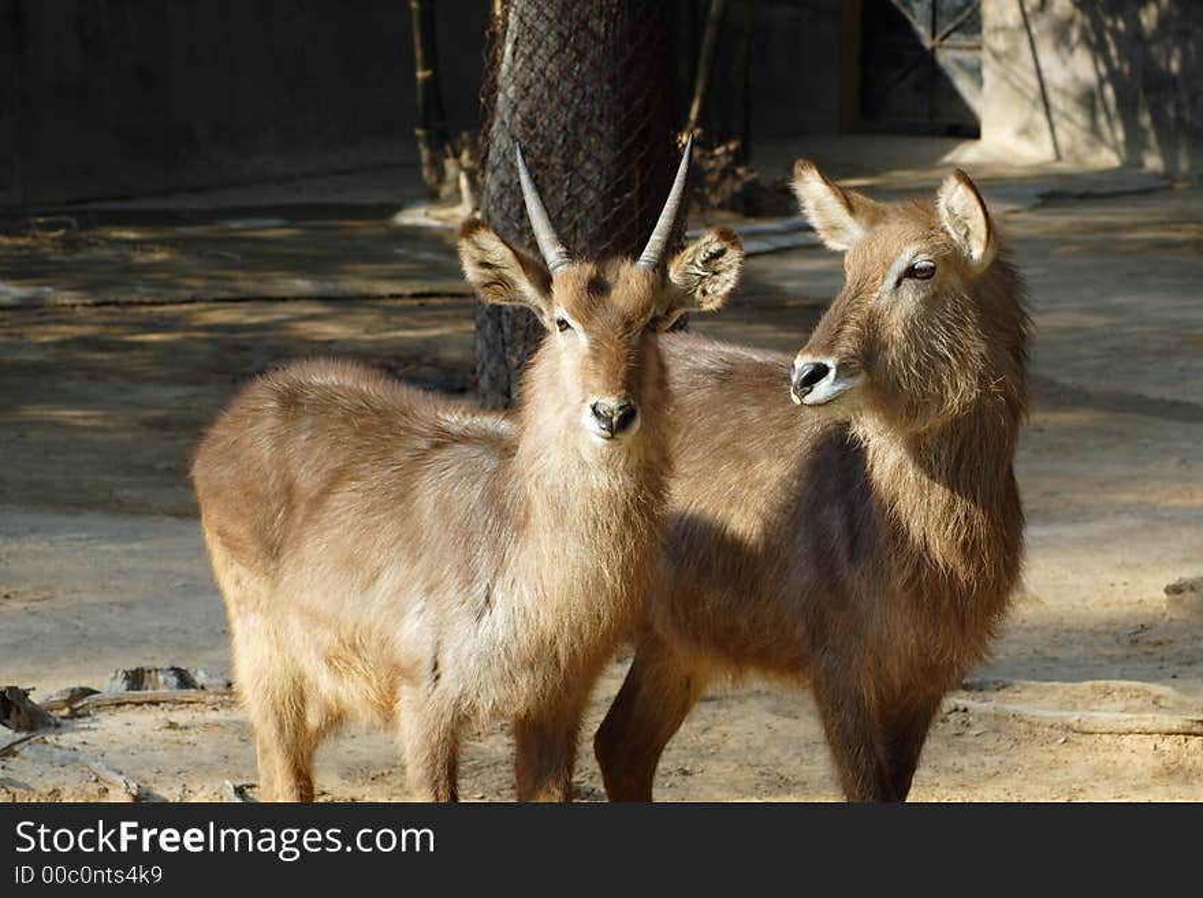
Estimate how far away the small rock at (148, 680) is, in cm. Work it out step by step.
Endpoints: (107, 685), (198, 682)
Physical size: about 30.0 cm
Size in the image = sqrt((198 - 107)^2 + (685 - 682)^2) = 91 px
Focal length: about 3790 px
Depth = focal length * physical size / size in the image = 3790 * 30.0 / 91 = 1249.5 cm
